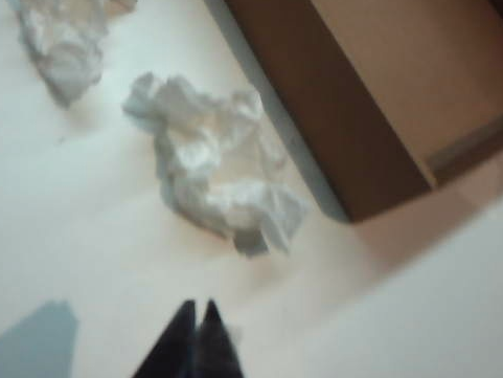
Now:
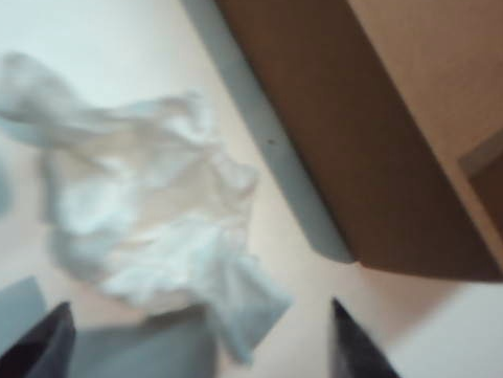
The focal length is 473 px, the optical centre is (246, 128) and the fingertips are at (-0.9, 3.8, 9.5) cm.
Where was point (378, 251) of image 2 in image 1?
[363, 204]
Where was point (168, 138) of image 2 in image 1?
[237, 118]
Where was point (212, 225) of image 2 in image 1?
[260, 181]
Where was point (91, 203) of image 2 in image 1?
[194, 155]
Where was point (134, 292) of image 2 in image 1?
[221, 205]
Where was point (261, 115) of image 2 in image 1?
[286, 125]
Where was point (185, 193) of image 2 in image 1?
[243, 161]
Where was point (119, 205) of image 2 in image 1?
[211, 155]
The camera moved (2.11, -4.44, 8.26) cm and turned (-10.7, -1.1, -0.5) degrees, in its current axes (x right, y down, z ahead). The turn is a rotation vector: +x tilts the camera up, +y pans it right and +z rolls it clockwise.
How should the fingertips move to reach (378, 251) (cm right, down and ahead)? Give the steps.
Same point in image 1: (363, 204)
Lens distortion: small
Without the rotation = (363, 204) rotated by (10.7, 1.1, 0.5) degrees = (371, 116)
Disparity in y = 116 - 251 = -135 px
Pixels from centre = 116 - 128 = -12 px
Depth = (focal length · move down - pixels from centre · move ahead) / disparity = (473 · (-4.44) - (-12) · 8.26) / (-135) = (-2100.12 - (-99.12)) / (-135) = -2001 / (-135) = 14.8 cm
Right of the camera = (x - centre x) · depth / focal length = (378 - 246) · 14.8 / 473 = 4.1 cm
Down from the camera = (y - centre y) · depth / focal length = (251 - 128) · 14.8 / 473 = 3.8 cm
From the fingertips = (right, down, depth) - fingertips = (4.1, 3.8, 14.8) - (-0.9, 3.8, 9.5) = (5.0, 0.0, 5.3) cm
If I closed now, would that point be between the fingertips? no
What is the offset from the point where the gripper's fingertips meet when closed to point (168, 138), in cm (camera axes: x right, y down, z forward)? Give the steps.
Same point in image 1: (237, 118)
Lens distortion: small
Without the rotation = (237, 118) rotated by (10.7, 1.1, 0.5) degrees = (246, 28)
Disparity in y = 28 - 138 = -110 px
Pixels from centre = 28 - 128 = -100 px
Depth = (focal length · move down - pixels from centre · move ahead) / disparity = (473 · (-4.44) - (-100) · 8.26) / (-110) = (-2100.12 - (-826)) / (-110) = -1274.12 / (-110) = 11.6 cm
Right of the camera = (x - centre x) · depth / focal length = (168 - 246) · 11.6 / 473 = -1.9 cm
Down from the camera = (y - centre y) · depth / focal length = (138 - 128) · 11.6 / 473 = 0.2 cm
From the fingertips = (right, down, depth) - fingertips = (-1.9, 0.2, 11.6) - (-0.9, 3.8, 9.5) = (-1.0, -3.6, 2.1) cm
If I closed now, would that point be between the fingertips? no
